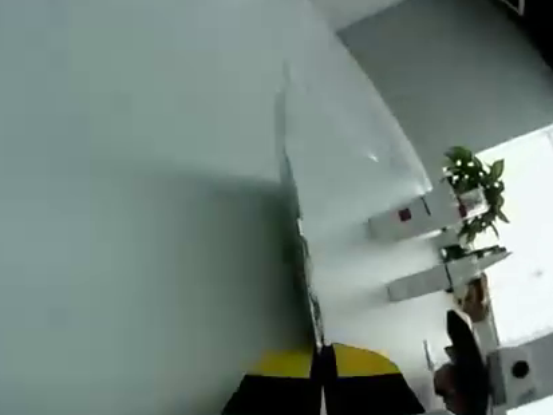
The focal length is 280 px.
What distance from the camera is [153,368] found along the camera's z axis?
4.30 inches

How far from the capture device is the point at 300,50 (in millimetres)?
480

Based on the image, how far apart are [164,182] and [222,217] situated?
0.047 m

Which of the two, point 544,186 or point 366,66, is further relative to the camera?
point 366,66

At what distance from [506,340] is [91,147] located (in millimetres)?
2649

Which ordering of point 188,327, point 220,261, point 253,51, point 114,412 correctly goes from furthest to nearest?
point 253,51 → point 220,261 → point 188,327 → point 114,412

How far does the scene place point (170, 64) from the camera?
191 mm

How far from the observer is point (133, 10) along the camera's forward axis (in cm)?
17.0

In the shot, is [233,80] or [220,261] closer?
[220,261]

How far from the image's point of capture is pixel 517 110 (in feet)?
5.667

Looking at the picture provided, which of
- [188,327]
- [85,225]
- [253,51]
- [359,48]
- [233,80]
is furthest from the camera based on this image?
[359,48]

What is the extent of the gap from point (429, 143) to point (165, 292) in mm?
2624

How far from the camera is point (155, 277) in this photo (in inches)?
5.22

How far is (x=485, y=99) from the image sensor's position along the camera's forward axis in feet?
6.360

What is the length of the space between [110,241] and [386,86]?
3045 mm

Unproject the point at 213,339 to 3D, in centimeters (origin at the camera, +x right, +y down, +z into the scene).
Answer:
(-3.7, 7.2, 14.4)

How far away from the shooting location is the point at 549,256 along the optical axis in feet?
4.722

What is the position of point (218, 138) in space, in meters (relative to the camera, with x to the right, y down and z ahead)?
(-0.045, -0.053, 0.212)

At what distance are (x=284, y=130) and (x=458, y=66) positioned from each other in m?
2.851

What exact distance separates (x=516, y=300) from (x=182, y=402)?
2516 millimetres

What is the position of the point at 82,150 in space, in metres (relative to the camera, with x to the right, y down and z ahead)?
(-0.102, -0.030, 0.120)

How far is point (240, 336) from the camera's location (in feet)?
0.519

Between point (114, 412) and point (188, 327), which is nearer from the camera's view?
point (114, 412)
